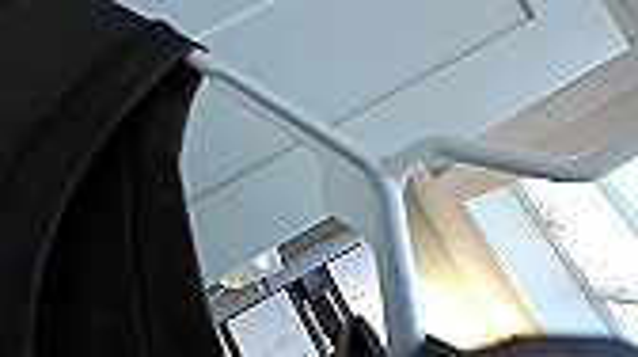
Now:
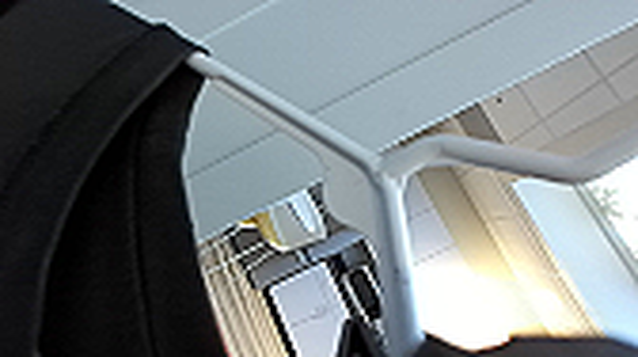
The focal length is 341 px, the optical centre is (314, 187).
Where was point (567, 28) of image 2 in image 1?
[509, 88]
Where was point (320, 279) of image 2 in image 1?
[282, 309]
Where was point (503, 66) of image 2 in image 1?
[442, 132]
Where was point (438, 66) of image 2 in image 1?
[369, 134]
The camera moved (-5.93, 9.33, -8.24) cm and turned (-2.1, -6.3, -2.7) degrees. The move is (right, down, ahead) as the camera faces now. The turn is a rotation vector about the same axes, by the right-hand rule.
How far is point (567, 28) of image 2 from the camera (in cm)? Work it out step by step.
Match in image 1: (509, 88)
Lens distortion: small
Corrected for the turn = (509, 88) rotated by (2.1, 6.3, 2.7) degrees = (570, 77)
Parallax in y = 77 - 28 = 49 px
Pixels from centre = 77 - 187 = -110 px
Depth = (focal length × move down - pixels from centre × move ahead) / parallax = (341 × 9.33 - (-110) × (-8.24)) / 49 = (3181.53 - 906.4) / 49 = 2275.13 / 49 = 46.4 cm
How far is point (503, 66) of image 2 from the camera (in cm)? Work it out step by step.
Match in image 1: (442, 132)
Lens distortion: small
Corrected for the turn = (442, 132) rotated by (2.1, 6.3, 2.7) degrees = (491, 123)
Parallax in y = 123 - 66 = 57 px
Pixels from centre = 123 - 187 = -64 px
Depth = (focal length × move down - pixels from centre × move ahead) / parallax = (341 × 9.33 - (-64) × (-8.24)) / 57 = (3181.53 - 527.36) / 57 = 2654.17 / 57 = 46.6 cm
